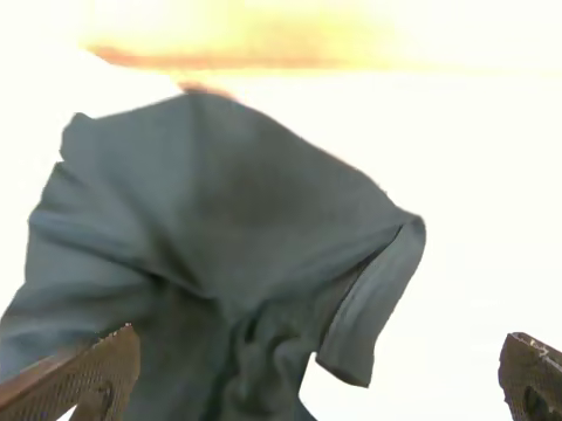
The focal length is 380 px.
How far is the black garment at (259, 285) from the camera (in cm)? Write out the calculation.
True size ≈ 19.8 cm
Opposite edges: (32, 214), (383, 325)
Apparent size = √((383 - 32)² + (325 - 214)²) = 368 px
Depth = focal length · true size / apparent size = 380 · 19.8 / 368 = 20.4 cm
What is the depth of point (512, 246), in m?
0.29
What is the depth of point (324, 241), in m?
0.19
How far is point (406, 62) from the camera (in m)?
0.29
